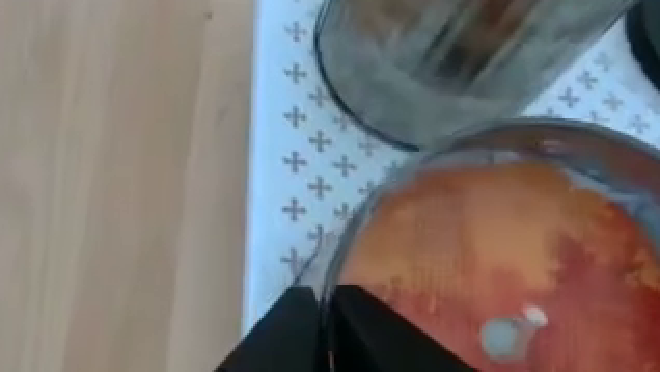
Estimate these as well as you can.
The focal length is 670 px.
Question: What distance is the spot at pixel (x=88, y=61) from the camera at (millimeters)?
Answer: 357 mm.

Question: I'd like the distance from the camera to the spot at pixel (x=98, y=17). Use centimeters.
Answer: I'd estimate 36.8 cm.

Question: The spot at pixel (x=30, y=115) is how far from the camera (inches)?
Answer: It's roughly 13.4 in from the lens.

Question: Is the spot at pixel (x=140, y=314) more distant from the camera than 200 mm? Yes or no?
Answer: Yes.

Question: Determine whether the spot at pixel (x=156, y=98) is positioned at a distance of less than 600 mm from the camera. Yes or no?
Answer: Yes.

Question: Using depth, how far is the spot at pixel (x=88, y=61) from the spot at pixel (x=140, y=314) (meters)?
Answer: It comes to 0.144 m.

